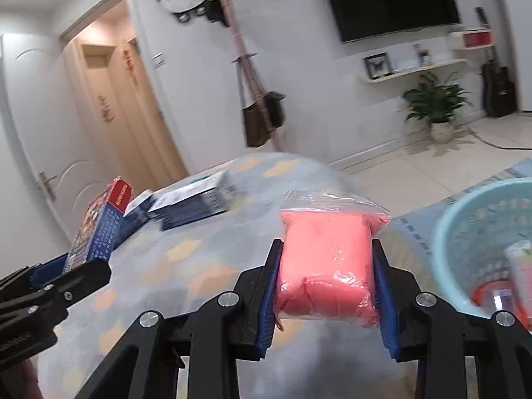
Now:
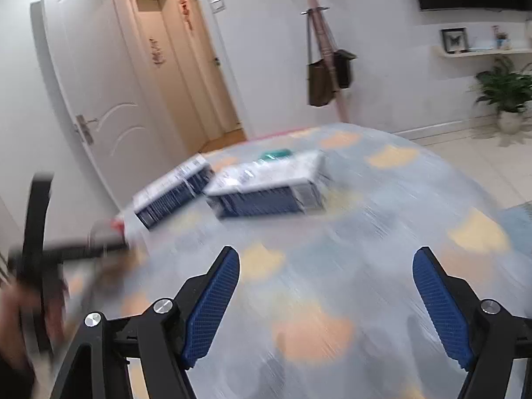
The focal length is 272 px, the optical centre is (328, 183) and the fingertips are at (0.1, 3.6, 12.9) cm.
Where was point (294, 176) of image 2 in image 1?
[206, 189]
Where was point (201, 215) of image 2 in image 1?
[149, 231]
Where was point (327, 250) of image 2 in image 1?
[227, 232]
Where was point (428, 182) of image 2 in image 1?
[299, 178]
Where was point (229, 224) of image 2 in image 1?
[168, 231]
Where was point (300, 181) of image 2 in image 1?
[208, 190]
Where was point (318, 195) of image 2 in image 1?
[223, 199]
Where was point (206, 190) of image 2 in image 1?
[148, 212]
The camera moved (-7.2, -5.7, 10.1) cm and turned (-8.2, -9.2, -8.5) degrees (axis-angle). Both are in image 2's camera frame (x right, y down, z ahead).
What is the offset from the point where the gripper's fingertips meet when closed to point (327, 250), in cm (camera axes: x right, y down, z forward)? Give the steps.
Match in image 1: (227, 232)
Lens distortion: small
With the camera's turn undone = (227, 232) rotated by (8.2, 9.2, 8.5) degrees = (272, 180)
Disparity in y = 180 - 250 = -70 px
Pixels from centre = 180 - 183 = -3 px
Depth = (focal length * move down - pixels from centre * move ahead) / disparity = (272 * (-5.7) - (-3) * 10.1) / (-70) = (-1550.4 - (-30.3)) / (-70) = -1520.1 / (-70) = 21.7 cm
Right of the camera ~ -0.1 cm
Down from the camera ~ 5.5 cm
From the fingertips = (right, down, depth) - fingertips = (-0.1, 5.5, 21.7) - (0.1, 3.6, 12.9) = (-0.2, 1.9, 8.8) cm
Between the fingers? no
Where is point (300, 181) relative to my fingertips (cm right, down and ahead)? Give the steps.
Match in image 1: (208, 190)
Lens distortion: small
With the camera's turn undone = (208, 190) rotated by (8.2, 9.2, 8.5) degrees = (259, 138)
Disparity in y = 138 - 181 = -43 px
Pixels from centre = 138 - 183 = -45 px
Depth = (focal length * move down - pixels from centre * move ahead) / disparity = (272 * (-5.7) - (-45) * 10.1) / (-43) = (-1550.4 - (-454.5)) / (-43) = -1095.9 / (-43) = 25.5 cm
Right of the camera = (x - centre x) * depth / focal length = (300 - 328) * 25.5 / 272 = -2.6 cm
Down from the camera = (y - centre y) * depth / focal length = (181 - 183) * 25.5 / 272 = -0.2 cm
From the fingertips = (right, down, depth) - fingertips = (-2.6, -0.2, 25.5) - (0.1, 3.6, 12.9) = (-2.7, -3.8, 12.6) cm
Between the fingers? no
